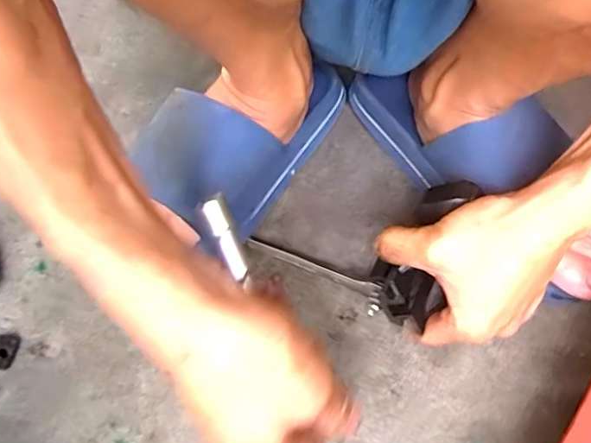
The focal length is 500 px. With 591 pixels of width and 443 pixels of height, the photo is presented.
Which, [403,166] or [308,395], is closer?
[308,395]

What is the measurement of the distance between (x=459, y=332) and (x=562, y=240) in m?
0.084

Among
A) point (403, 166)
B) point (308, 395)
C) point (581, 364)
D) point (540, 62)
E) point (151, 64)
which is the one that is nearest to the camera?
point (308, 395)

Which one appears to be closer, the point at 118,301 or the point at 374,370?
the point at 118,301

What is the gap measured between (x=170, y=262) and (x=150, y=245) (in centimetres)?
1.1

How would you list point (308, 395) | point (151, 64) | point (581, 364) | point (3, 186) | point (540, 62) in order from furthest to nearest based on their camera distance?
1. point (151, 64)
2. point (581, 364)
3. point (540, 62)
4. point (308, 395)
5. point (3, 186)

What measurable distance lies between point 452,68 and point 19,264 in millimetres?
373

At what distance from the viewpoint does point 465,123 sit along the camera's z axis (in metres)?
0.359

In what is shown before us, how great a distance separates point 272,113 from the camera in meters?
0.384

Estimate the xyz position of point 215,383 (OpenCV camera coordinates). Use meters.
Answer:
(-0.034, 0.069, 0.216)

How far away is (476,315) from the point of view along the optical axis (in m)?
0.301

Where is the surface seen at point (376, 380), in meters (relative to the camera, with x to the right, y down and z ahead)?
(0.058, 0.113, 0.353)

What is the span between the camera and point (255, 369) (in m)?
0.218

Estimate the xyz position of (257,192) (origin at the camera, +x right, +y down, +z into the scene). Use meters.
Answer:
(-0.030, -0.024, 0.406)

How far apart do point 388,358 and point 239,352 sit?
7.00 inches

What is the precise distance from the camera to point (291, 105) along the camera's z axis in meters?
0.392

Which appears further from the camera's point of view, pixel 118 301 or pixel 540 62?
pixel 540 62

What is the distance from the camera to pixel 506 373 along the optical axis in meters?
0.349

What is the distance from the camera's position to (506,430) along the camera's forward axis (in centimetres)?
33.0

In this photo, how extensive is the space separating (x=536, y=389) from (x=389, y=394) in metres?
0.103

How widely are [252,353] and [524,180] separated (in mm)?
253

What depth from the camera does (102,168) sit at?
0.223 metres

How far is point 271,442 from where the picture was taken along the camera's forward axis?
0.746 feet
